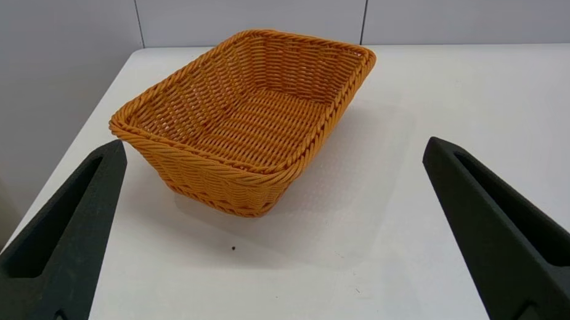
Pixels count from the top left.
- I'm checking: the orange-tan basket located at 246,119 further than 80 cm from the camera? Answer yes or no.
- No.
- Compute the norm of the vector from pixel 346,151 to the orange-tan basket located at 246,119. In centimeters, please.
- That's roughly 13.5 cm.
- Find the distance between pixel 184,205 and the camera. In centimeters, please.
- Its depth is about 40.2 cm.
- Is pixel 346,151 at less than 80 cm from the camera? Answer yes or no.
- Yes.
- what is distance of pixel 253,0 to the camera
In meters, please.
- Its depth is about 0.661 m.
